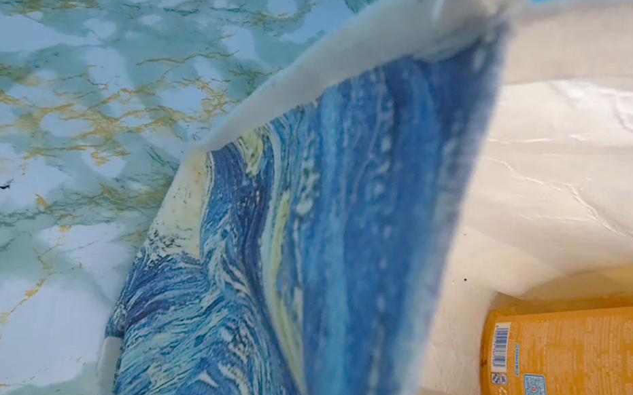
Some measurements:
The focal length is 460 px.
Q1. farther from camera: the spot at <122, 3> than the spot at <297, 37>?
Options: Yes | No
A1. No

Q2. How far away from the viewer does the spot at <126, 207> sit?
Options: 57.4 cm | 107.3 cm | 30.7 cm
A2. 30.7 cm

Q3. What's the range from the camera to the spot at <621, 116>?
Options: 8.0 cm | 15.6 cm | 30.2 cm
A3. 15.6 cm

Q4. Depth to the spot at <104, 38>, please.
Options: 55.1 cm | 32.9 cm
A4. 32.9 cm

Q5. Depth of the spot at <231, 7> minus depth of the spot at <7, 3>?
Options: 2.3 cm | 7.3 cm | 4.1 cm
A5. 7.3 cm

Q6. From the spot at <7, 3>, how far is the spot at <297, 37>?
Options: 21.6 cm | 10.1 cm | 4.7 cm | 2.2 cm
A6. 21.6 cm

